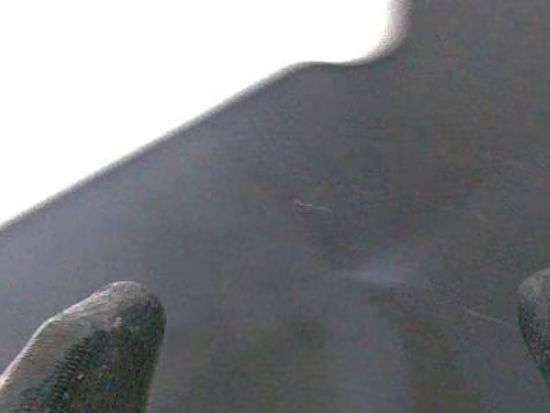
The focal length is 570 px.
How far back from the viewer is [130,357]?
0.084 meters

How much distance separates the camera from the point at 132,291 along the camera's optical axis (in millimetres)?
94

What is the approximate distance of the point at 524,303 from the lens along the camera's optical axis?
96 millimetres

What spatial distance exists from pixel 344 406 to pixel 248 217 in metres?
0.093

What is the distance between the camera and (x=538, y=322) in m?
0.090

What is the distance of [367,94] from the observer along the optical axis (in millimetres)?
282

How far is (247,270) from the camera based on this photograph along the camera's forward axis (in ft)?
0.784

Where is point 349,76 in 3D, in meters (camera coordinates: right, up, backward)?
(0.038, 0.065, -0.290)

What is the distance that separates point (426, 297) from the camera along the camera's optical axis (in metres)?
0.218

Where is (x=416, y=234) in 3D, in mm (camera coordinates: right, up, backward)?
(58, -12, -232)

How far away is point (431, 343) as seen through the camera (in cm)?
20.7

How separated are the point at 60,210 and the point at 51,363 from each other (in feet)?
0.652

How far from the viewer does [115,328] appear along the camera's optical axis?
81 millimetres

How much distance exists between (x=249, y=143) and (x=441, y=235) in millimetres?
99

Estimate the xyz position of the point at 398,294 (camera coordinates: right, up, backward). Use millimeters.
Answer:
(49, -35, -222)
